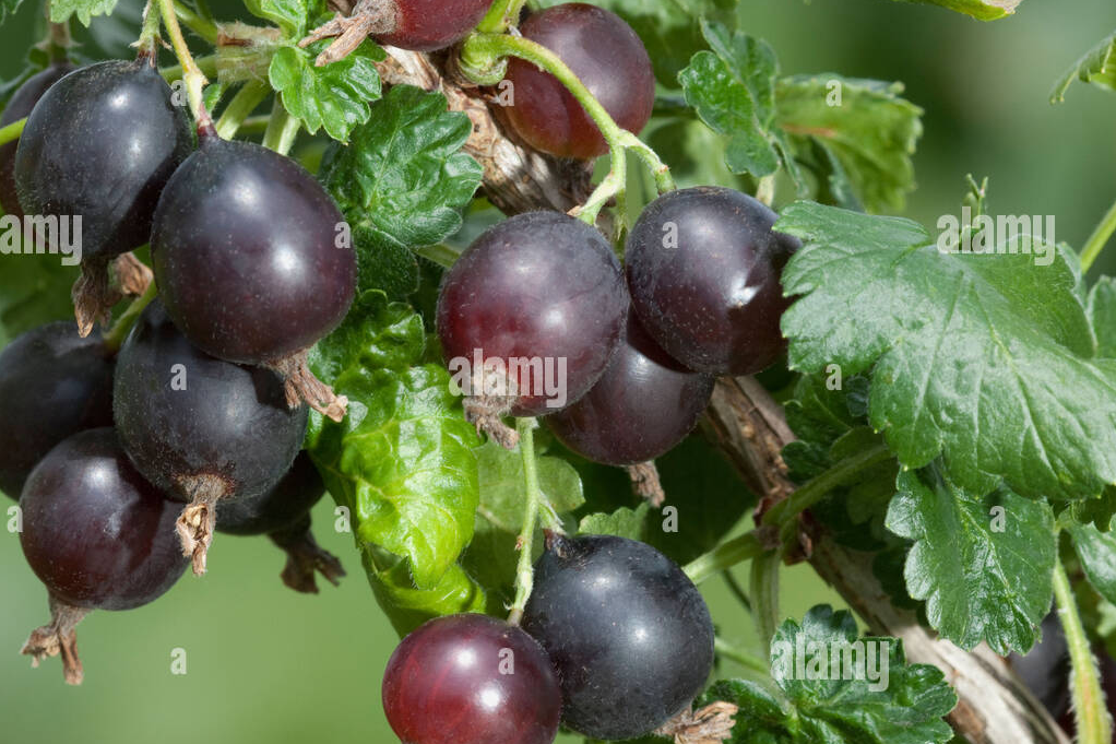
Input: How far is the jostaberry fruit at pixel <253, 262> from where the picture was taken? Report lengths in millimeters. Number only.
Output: 130
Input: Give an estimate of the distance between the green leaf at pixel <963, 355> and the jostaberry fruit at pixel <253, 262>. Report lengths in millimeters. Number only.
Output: 52
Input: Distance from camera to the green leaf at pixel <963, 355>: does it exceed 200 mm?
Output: no
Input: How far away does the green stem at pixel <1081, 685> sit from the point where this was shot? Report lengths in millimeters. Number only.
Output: 178
